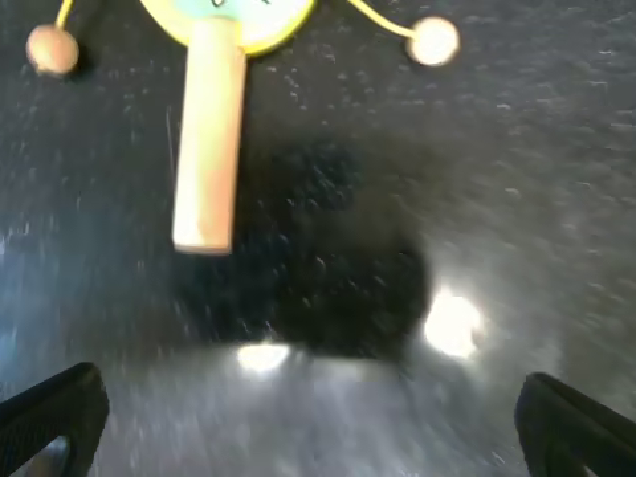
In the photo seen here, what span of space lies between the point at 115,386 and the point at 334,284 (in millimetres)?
77

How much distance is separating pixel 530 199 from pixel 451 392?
0.218 ft

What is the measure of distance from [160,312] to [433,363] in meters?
0.088

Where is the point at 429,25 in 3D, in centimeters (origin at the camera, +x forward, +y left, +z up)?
(11.7, -3.0, 5.7)

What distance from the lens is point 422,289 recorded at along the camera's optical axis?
0.136 metres

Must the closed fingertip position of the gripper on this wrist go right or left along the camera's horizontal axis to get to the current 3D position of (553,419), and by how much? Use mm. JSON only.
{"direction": "right", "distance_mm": 45}

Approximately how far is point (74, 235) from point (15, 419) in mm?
73

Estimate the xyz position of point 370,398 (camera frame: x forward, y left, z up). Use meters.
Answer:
(0.140, -0.017, -0.052)

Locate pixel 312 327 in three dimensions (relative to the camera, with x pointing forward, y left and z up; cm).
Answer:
(13.7, 0.2, -2.8)

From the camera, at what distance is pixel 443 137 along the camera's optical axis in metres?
0.129

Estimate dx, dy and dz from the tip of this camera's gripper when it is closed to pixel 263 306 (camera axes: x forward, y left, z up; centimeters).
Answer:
(3.6, 1.6, 1.0)

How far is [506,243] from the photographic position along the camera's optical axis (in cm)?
13.4

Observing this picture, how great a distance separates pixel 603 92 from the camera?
128mm

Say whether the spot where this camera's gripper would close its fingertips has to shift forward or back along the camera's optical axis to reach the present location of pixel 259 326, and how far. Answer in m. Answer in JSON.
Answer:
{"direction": "forward", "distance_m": 0.037}

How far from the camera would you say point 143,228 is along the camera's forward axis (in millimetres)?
131

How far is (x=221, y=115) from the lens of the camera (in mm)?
119

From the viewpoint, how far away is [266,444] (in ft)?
0.463

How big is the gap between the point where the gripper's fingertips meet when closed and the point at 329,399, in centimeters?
4.6

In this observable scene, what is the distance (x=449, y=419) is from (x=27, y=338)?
0.454 ft

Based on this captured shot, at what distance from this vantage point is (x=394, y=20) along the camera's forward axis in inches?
4.93

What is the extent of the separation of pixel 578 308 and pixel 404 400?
0.063 m

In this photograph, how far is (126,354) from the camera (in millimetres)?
136
